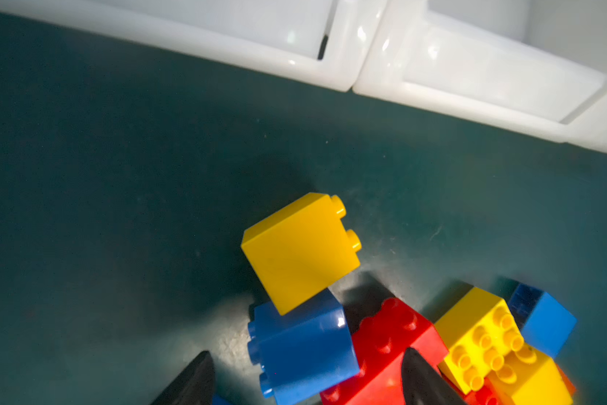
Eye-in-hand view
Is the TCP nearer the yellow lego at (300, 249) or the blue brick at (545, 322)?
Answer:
the yellow lego
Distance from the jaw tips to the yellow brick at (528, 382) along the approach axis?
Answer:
approx. 0.018 metres
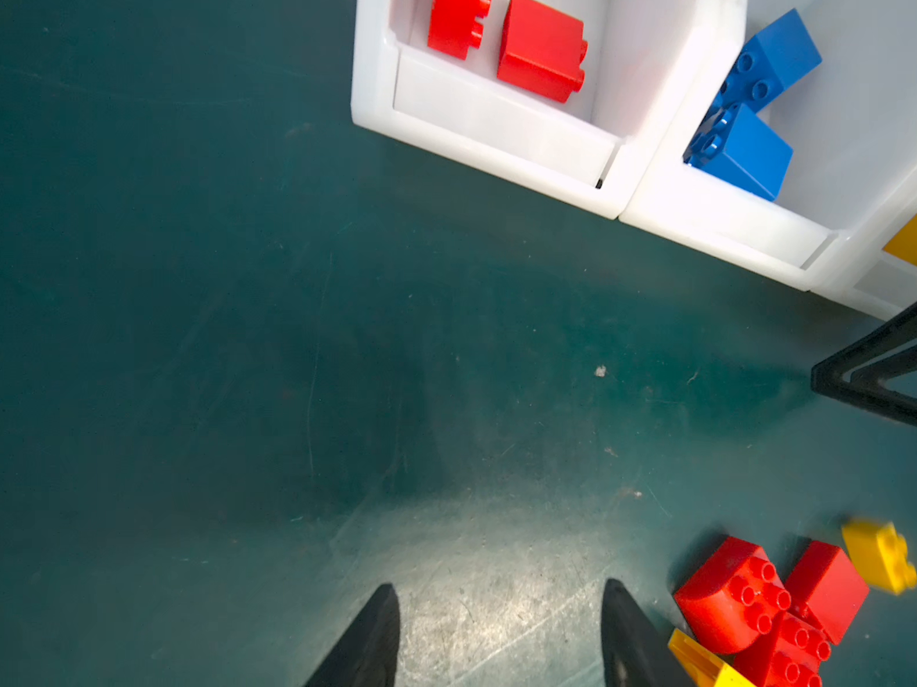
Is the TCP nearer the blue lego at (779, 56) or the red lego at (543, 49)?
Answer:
the red lego
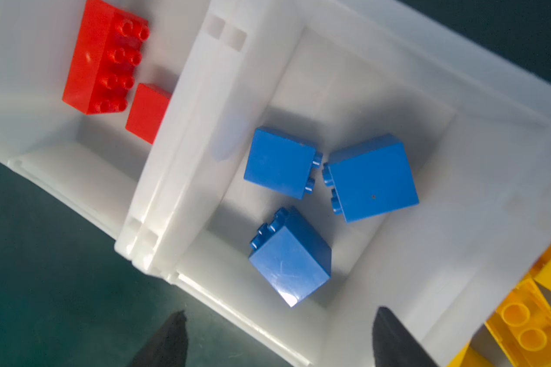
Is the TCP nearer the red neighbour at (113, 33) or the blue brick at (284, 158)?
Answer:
the blue brick
